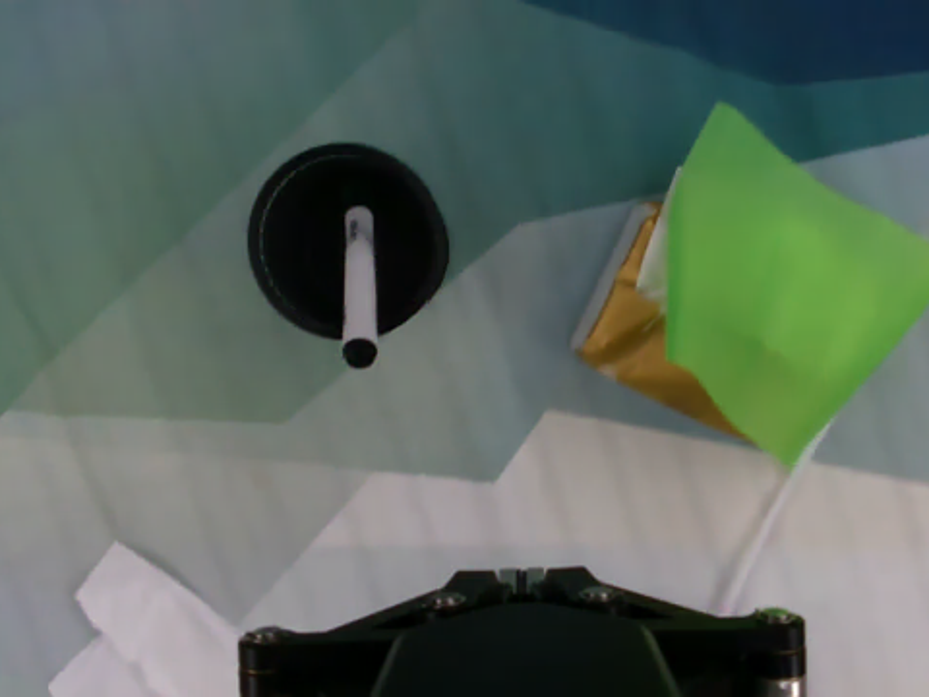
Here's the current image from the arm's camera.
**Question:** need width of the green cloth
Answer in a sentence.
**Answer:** The real-world width of the green cloth is close to 0.133 metres.

